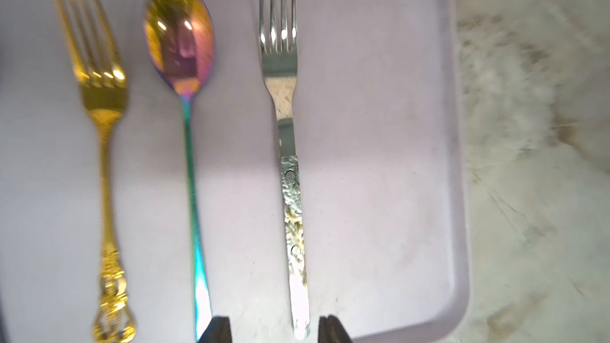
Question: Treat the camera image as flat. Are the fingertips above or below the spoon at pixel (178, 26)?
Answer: The fingertips appear below the spoon at pixel (178, 26) in the camera image.

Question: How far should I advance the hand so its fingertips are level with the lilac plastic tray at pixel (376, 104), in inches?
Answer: The fingertips would come level with the lilac plastic tray at pixel (376, 104) after a forward move of 4.9 in.

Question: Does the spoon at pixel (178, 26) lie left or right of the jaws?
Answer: To grasp the spoon at pixel (178, 26), the jaws have to slide left.

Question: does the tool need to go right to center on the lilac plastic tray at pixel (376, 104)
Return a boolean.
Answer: True

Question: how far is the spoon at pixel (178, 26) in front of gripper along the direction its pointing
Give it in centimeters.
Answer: The spoon at pixel (178, 26) lies ahead of the gripper tips, along the gripper axis, by 10.5 cm.

